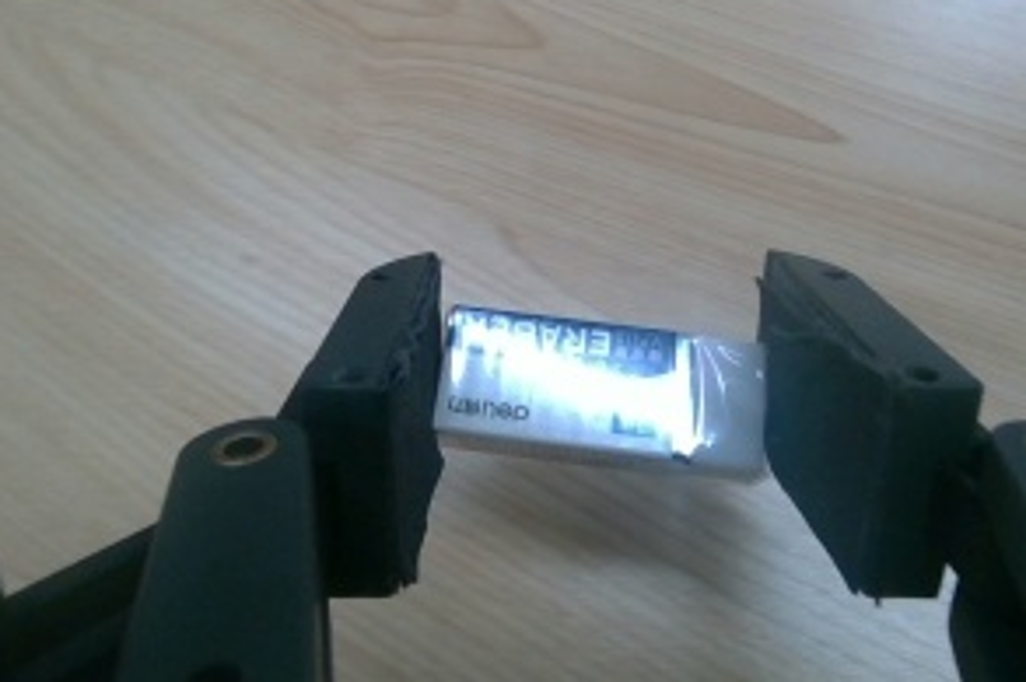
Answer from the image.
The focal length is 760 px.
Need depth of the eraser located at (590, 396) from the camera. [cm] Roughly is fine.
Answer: 9 cm
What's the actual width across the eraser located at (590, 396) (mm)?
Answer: 16 mm
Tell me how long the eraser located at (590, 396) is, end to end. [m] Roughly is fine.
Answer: 0.04 m
